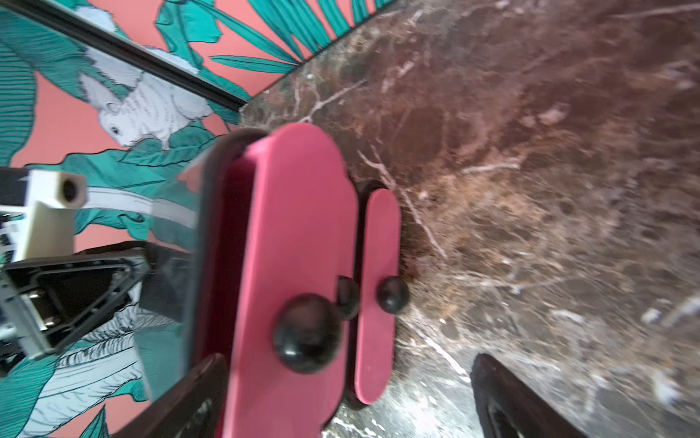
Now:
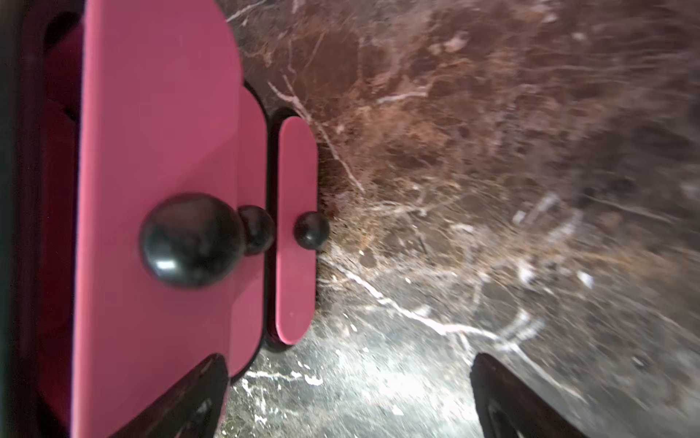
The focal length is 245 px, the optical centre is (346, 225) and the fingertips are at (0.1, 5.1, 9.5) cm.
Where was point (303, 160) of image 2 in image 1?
[387, 227]
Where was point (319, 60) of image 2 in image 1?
[405, 132]
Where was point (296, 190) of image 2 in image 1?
[379, 255]
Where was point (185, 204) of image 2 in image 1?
[303, 307]
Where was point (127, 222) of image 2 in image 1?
[264, 316]
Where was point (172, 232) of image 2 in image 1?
[294, 330]
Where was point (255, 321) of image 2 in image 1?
[339, 380]
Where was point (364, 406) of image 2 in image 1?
out of view
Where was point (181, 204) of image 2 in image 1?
[301, 307]
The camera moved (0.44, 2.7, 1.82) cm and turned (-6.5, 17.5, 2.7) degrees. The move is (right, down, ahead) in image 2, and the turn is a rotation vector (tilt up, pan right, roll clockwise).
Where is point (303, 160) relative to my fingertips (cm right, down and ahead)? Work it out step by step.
Match in image 1: (387, 227)
Lens distortion: small, but non-square pixels can throw off triangulation
Estimated depth ≈ 20.9 cm
Right of the camera ≈ -3.7 cm
Down from the camera ≈ -5.1 cm
Offset = (right, down, depth) − fingertips = (-3.7, -5.1, 20.9) − (0.1, 5.1, 9.5) = (-3.8, -10.2, 11.4) cm
Is that point where the fingertips would close? no
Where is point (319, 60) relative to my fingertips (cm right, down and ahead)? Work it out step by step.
Match in image 1: (405, 132)
Lens distortion: small, but non-square pixels can throw off triangulation
Estimated depth ≈ 24.4 cm
Right of the camera ≈ -2.7 cm
Down from the camera ≈ -15.3 cm
Offset = (right, down, depth) − fingertips = (-2.7, -15.3, 24.4) − (0.1, 5.1, 9.5) = (-2.8, -20.4, 14.9) cm
Is that point where the fingertips would close? no
